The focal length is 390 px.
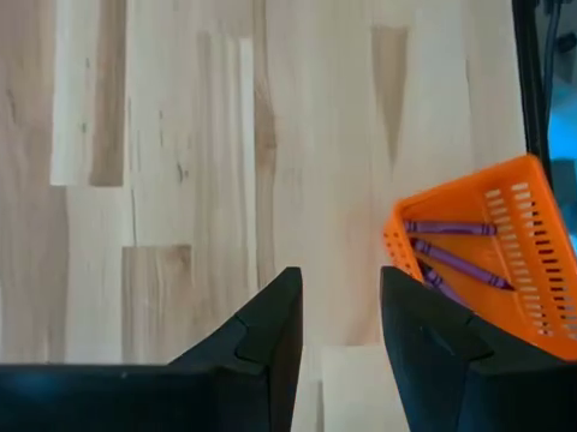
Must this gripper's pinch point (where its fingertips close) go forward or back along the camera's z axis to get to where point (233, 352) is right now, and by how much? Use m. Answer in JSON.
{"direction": "back", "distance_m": 0.047}

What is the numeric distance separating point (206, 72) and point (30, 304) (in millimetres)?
191

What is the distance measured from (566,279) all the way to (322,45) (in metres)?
0.243

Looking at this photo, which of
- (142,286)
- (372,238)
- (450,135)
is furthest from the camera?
(450,135)

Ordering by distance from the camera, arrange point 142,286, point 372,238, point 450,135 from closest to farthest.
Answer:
point 142,286 → point 372,238 → point 450,135

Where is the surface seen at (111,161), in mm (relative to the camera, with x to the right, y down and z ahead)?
(-118, -37, 266)

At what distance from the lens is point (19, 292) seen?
24.8cm

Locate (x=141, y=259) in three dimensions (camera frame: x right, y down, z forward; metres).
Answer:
(-0.097, 0.029, 0.261)

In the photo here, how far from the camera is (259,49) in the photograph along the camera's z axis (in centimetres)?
29.1

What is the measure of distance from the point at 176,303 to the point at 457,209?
0.715 ft

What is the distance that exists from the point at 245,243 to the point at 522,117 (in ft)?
0.835

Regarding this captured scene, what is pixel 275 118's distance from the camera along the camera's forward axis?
28.7 cm

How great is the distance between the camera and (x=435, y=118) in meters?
0.306

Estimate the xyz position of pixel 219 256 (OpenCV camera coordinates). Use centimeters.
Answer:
(-4.7, 2.7, 26.9)

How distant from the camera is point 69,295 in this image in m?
0.252

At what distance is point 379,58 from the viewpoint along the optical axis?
305 mm

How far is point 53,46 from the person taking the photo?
0.269 meters

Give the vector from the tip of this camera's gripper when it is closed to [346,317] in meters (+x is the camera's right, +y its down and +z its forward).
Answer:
(0.026, 0.053, 0.168)

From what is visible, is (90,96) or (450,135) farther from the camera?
(450,135)

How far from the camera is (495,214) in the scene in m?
0.292

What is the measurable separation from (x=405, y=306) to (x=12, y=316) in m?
0.258

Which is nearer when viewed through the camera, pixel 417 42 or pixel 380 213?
pixel 380 213

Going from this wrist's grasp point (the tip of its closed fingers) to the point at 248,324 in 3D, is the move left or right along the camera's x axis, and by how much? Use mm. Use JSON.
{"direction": "left", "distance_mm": 23}

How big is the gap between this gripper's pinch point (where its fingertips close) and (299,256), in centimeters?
16.9

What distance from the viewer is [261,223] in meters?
0.276

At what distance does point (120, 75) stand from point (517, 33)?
1.067 ft

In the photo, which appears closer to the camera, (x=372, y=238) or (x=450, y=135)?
(x=372, y=238)
